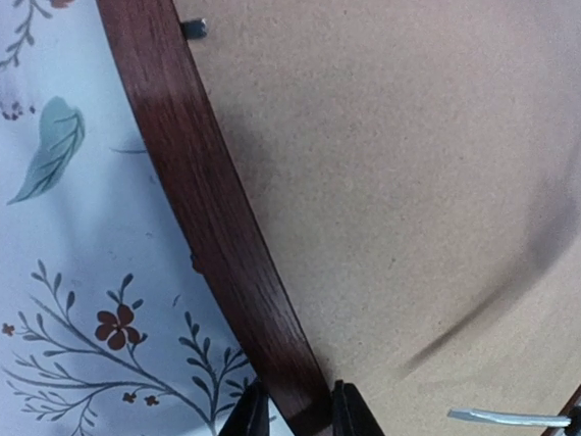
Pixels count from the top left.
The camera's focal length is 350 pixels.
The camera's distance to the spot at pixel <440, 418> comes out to 5 in.
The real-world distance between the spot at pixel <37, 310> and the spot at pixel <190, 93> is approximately 3 in.
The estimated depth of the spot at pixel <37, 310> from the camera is 3 in.
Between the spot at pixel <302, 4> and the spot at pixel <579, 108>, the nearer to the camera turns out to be the spot at pixel <302, 4>.
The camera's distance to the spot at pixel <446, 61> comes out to 4 in.
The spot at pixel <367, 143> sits 4 in from the camera.
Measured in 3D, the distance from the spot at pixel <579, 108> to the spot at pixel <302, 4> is 7 in.
